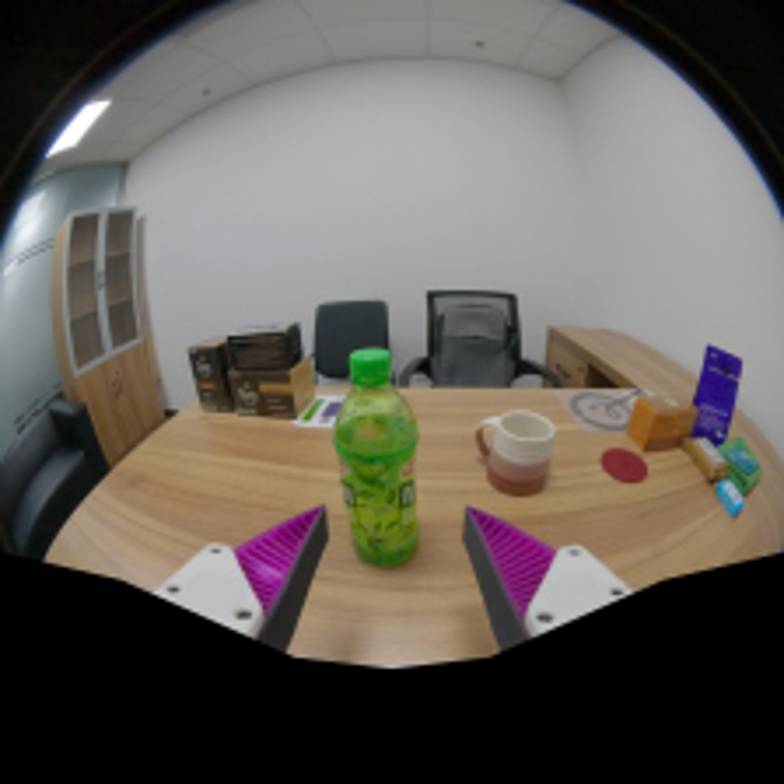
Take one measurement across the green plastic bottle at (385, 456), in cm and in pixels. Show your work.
Physical span ≈ 5.6 cm
Edge pixels: (337, 456), (414, 456)
Span in the image = 414 − 337 = 77 px
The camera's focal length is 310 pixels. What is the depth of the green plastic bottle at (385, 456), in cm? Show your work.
Depth = focal length × physical span ÷ span in the image = 310 × 5.6 ÷ 77 = 22.5 cm
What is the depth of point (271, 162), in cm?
133.5
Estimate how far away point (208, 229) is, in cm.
151.7
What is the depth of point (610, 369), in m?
0.753
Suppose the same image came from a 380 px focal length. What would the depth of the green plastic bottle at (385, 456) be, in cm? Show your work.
Depth = focal length × physical span ÷ span in the image = 380 × 5.6 ÷ 77 = 27.6 cm
